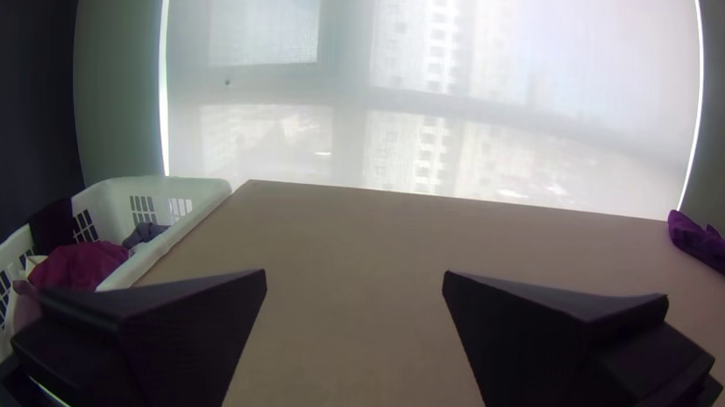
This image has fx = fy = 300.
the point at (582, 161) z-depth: 71.3 cm
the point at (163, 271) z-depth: 28.2 cm
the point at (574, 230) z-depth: 45.6 cm
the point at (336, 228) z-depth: 41.5 cm
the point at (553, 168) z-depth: 73.5 cm
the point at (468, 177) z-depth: 77.4 cm
